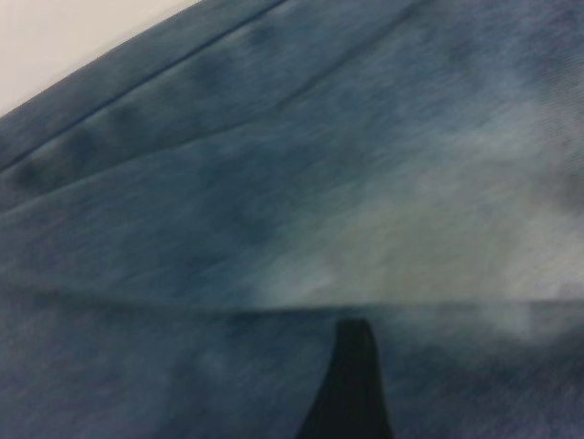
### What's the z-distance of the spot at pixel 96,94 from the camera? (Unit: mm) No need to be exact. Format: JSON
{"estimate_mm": 228}

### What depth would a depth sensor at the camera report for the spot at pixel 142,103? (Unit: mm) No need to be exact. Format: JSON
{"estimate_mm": 229}

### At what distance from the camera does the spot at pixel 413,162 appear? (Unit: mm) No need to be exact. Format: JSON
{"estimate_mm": 215}

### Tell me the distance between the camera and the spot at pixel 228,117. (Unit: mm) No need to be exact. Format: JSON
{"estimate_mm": 230}

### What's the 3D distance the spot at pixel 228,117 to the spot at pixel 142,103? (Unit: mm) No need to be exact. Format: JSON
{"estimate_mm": 34}

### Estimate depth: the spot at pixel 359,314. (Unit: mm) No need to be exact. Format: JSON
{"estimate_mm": 202}

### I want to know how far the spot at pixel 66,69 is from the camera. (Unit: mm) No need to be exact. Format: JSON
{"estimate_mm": 229}

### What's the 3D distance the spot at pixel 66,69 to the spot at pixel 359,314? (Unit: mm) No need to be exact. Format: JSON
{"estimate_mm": 146}

